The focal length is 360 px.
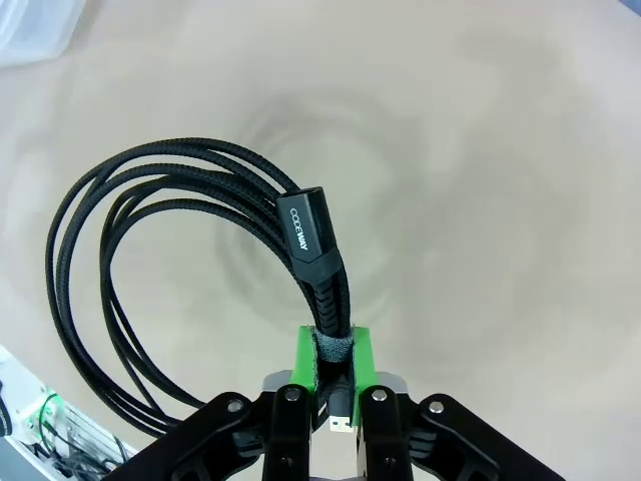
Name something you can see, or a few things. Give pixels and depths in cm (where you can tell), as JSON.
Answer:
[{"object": "cable coil", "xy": [171, 261]}, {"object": "black plug", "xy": [311, 233], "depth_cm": 11.8}]

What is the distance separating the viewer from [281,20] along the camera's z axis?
0.24 m

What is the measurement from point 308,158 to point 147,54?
0.580ft

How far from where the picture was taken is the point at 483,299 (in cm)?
24.4

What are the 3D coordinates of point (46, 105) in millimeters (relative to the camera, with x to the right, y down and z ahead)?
(-292, -151, 282)

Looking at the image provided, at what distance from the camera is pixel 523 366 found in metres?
0.24

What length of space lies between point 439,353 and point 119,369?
0.29 m

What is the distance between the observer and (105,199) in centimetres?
28.2

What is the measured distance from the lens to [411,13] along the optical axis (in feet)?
0.73

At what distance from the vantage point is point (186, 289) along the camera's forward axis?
280 mm

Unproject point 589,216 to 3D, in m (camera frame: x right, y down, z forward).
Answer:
(0.203, -0.024, 0.221)

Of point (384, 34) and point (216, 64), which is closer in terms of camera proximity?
point (384, 34)

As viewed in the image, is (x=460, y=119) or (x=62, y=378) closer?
(x=460, y=119)

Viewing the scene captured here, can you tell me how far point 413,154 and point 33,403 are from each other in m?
0.74

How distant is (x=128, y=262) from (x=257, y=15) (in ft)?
0.76

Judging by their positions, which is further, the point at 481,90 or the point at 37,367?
the point at 37,367

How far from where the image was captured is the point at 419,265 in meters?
0.25

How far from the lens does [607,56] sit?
0.649ft
